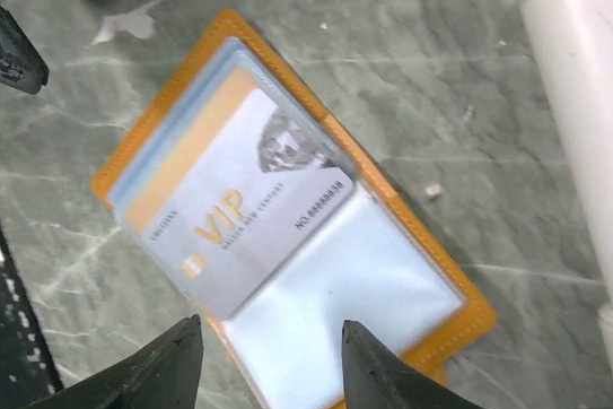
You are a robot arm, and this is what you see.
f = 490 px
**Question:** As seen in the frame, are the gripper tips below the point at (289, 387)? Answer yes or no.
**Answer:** No.

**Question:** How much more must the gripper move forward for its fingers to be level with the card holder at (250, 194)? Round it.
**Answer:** Around 7 centimeters to go.

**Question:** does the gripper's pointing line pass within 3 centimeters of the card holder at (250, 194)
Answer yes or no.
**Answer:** Yes.

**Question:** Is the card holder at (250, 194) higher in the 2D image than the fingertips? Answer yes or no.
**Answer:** Yes.

